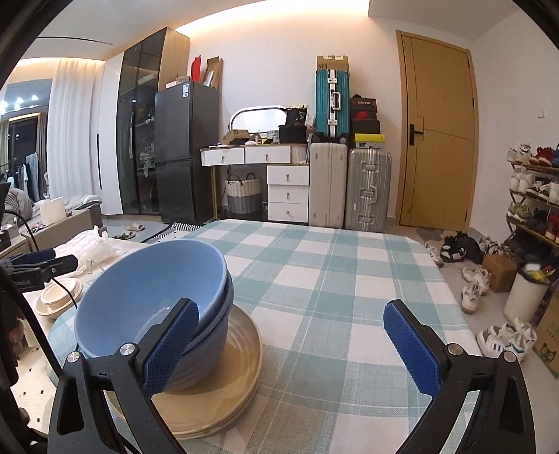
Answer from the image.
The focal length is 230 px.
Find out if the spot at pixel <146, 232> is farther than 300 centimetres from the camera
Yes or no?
no
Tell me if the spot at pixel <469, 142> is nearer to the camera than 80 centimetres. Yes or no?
no
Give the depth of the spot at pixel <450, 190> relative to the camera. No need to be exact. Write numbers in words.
two hundred nineteen centimetres
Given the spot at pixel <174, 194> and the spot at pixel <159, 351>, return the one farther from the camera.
the spot at pixel <174, 194>
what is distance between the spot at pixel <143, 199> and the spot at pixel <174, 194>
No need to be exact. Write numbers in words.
seventy-three centimetres
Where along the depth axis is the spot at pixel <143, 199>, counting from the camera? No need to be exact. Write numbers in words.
two hundred sixty centimetres
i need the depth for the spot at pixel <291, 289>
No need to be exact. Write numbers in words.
forty-one centimetres
